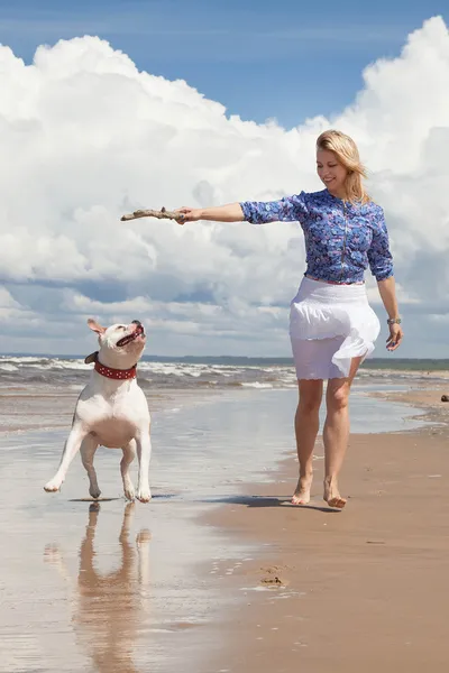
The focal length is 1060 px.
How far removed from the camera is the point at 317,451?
10.9m

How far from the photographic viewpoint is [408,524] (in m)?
5.79

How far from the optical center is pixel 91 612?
12.3 feet

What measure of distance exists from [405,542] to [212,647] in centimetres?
212

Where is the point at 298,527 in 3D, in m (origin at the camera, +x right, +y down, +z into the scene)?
(0.40, 1.03, 5.70)

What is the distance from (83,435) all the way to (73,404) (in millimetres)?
14300

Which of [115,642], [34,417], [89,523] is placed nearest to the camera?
[115,642]

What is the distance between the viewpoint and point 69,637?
3.39 m

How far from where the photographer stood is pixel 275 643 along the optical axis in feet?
10.9

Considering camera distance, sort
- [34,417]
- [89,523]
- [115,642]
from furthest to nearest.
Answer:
[34,417], [89,523], [115,642]

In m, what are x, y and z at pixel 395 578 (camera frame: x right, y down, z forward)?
(0.70, 0.99, 4.31)

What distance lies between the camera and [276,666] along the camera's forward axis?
307cm

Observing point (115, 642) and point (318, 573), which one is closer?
point (115, 642)

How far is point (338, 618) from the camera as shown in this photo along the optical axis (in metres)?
3.62

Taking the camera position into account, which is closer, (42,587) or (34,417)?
(42,587)

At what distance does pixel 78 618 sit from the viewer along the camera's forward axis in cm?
367

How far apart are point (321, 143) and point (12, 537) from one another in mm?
2869

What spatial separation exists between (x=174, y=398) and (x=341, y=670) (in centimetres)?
2137

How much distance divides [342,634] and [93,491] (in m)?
3.71

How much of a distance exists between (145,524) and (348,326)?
1654 millimetres

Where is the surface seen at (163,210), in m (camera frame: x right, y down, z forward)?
(-0.33, -0.69, 5.74)

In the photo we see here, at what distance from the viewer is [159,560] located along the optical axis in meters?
4.80

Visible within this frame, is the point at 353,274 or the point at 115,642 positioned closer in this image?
the point at 115,642
